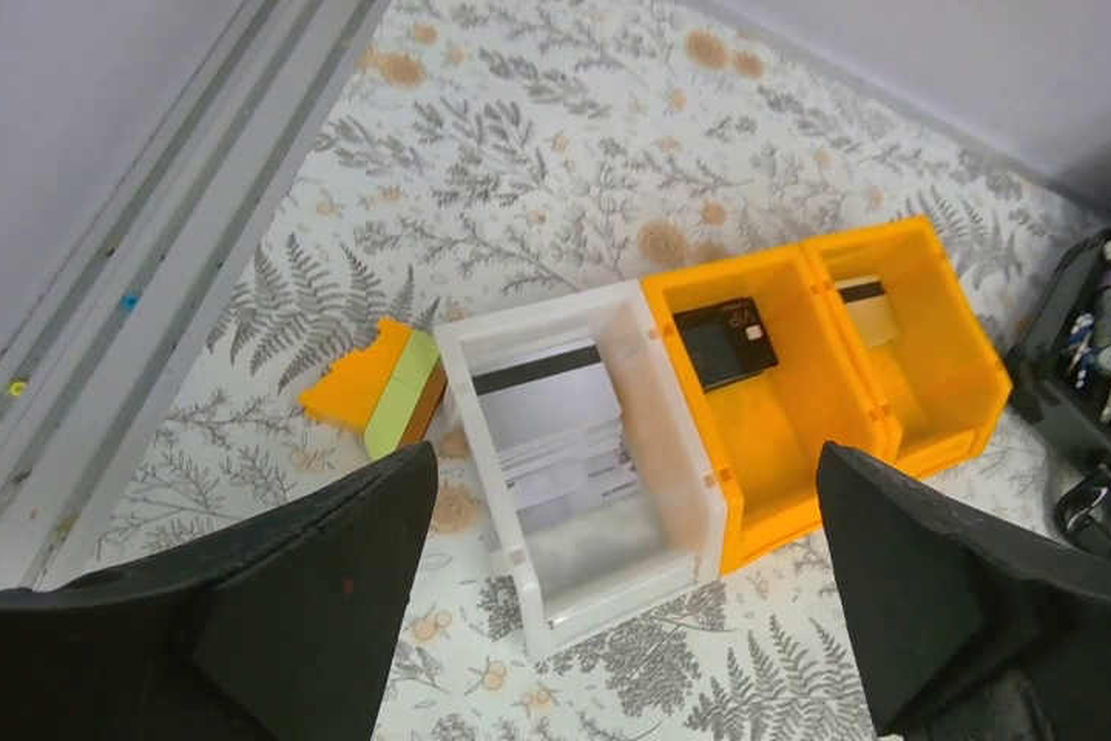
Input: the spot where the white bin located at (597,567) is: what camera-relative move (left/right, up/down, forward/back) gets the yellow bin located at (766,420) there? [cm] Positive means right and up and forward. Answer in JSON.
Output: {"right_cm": -11.6, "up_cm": -8.6, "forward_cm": -6.5}
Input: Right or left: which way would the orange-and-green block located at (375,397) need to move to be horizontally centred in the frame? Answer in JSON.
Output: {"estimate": "right"}
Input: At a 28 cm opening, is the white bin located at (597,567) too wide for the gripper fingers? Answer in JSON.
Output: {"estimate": false}
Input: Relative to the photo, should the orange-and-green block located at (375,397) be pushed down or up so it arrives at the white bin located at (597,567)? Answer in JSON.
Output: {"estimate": "down"}
